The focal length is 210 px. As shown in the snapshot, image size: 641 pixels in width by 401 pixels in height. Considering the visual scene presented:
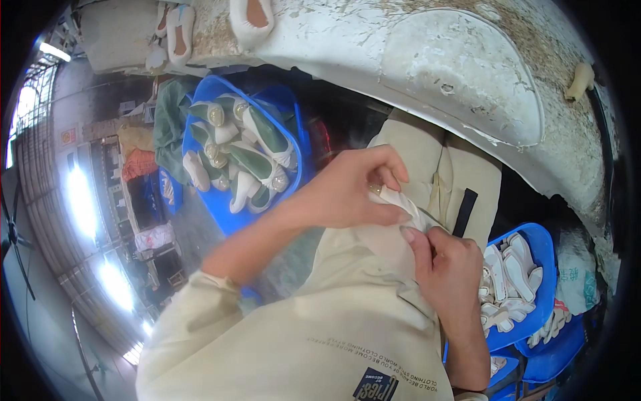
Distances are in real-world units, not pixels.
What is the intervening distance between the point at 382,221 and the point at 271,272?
1.52 m

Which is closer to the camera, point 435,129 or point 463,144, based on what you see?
point 463,144

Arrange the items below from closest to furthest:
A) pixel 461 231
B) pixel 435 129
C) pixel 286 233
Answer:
pixel 286 233 < pixel 461 231 < pixel 435 129

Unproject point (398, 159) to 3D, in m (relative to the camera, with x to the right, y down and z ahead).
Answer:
(0.099, -0.053, 0.219)

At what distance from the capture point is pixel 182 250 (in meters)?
2.86

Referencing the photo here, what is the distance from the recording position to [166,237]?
9.201ft

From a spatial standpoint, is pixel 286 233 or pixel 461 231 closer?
pixel 286 233

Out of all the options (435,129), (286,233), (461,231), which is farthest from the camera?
(435,129)

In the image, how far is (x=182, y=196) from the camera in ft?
7.22

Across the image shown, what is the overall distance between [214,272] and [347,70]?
1.168 feet

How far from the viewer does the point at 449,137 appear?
1.060ft

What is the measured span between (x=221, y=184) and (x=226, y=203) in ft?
0.30

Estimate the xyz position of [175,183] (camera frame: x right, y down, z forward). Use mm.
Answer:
(-1716, -271, 2152)

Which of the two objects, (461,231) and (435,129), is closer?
(461,231)

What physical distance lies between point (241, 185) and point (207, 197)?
273mm

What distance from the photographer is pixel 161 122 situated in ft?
2.71

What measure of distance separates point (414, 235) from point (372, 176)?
0.09 meters

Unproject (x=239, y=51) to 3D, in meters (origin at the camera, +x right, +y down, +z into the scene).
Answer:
(-0.132, -0.278, 0.275)

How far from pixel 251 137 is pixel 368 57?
1.717ft

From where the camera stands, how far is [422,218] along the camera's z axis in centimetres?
23.5

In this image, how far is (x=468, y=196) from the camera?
25.7cm

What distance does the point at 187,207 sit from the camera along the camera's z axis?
2.23 m

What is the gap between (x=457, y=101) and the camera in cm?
16.4
